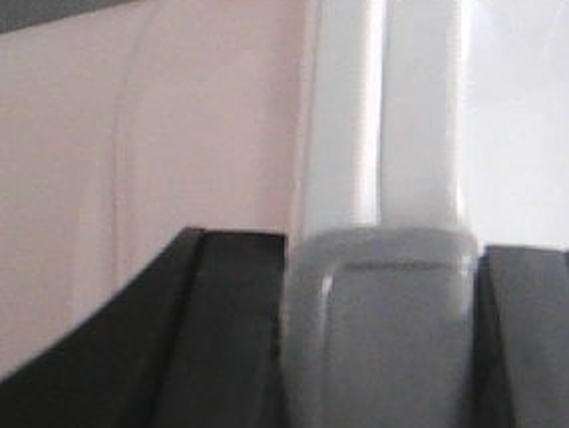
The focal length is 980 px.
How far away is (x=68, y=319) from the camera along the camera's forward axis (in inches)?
7.21

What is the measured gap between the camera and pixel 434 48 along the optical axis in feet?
0.396

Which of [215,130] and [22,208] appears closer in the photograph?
[215,130]

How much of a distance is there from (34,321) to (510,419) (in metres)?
0.124

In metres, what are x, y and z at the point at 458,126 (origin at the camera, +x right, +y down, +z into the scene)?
(0.020, -0.010, 0.114)

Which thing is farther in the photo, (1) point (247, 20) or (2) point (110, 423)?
(1) point (247, 20)

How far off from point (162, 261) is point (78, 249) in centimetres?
8.4

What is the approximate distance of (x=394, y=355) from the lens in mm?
99

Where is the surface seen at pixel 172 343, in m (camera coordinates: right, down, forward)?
(-0.010, 0.012, 0.092)

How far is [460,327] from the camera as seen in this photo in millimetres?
100

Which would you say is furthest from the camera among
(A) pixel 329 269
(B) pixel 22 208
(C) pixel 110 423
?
(B) pixel 22 208

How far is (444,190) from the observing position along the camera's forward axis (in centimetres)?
10.8

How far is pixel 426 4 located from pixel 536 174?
0.093 m

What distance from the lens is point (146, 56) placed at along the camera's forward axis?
0.626ft

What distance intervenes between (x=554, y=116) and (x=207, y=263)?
0.145m

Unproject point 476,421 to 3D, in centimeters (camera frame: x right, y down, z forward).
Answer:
(1.8, 2.0, 9.5)

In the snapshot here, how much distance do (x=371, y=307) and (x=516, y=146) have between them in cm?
11.0

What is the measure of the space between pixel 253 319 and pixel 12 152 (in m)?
0.121

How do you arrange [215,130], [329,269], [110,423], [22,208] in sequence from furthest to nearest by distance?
[22,208] → [215,130] → [329,269] → [110,423]

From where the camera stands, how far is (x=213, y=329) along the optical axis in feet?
0.311

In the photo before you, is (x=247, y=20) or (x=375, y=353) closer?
(x=375, y=353)

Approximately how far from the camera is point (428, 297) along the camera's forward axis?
101 millimetres

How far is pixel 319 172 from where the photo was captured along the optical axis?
0.358 ft
